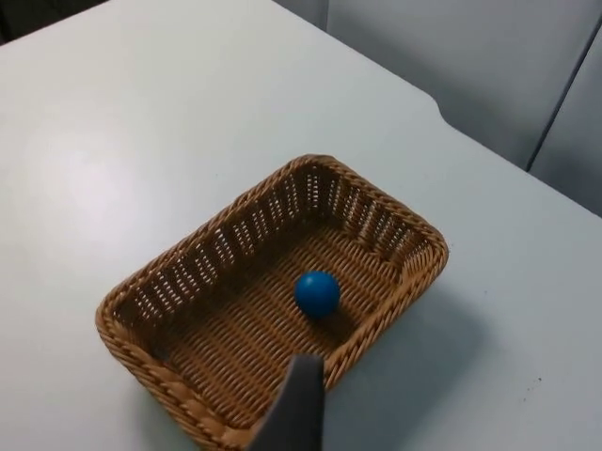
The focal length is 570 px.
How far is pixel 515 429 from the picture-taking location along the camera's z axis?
0.512 metres

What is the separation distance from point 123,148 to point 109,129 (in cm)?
4.2

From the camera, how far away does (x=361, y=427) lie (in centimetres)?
50.6

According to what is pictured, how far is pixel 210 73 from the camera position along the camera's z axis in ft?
2.640

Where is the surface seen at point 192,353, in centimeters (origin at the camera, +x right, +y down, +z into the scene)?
(-10.0, 10.4, 53.2)

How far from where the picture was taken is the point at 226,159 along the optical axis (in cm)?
70.2

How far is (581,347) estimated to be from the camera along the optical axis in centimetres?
56.7

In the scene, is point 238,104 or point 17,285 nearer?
point 17,285

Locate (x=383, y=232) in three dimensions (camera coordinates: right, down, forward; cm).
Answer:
(8.6, -1.0, 59.4)

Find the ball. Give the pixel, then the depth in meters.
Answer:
[318, 293], 0.532 meters

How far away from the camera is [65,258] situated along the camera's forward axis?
602 mm

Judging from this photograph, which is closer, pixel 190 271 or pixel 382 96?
pixel 190 271

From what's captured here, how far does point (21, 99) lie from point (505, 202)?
0.626 m

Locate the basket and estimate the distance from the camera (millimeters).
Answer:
(274, 301), 570 millimeters

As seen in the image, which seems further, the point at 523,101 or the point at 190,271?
the point at 523,101

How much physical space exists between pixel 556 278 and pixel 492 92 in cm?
27.4

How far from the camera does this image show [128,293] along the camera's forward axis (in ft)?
1.663

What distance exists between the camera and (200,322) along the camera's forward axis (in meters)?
0.552

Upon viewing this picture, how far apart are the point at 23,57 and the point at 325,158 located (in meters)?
0.487
